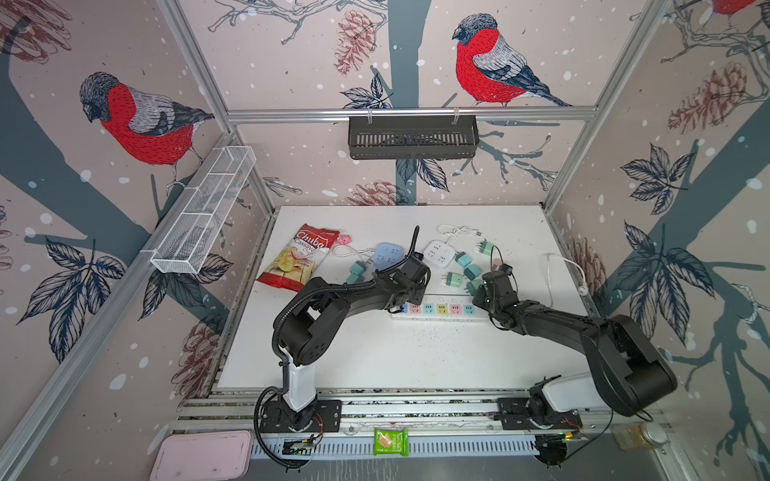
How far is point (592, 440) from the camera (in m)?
0.705
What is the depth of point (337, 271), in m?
1.029
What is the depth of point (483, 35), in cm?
81.0
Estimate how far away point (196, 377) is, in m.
0.825
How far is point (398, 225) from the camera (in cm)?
117.8
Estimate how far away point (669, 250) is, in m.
0.694
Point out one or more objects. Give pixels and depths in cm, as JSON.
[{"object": "pink pig toy", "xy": [344, 239], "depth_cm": 110.2}, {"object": "aluminium base rail", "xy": [470, 423], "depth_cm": 74.1}, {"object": "white square socket cable", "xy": [452, 231], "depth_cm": 112.9}, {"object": "clear jar with lid", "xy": [633, 436], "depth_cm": 65.4}, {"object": "green snack packet", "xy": [385, 441], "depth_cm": 70.2}]
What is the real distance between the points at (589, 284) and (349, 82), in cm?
104.5
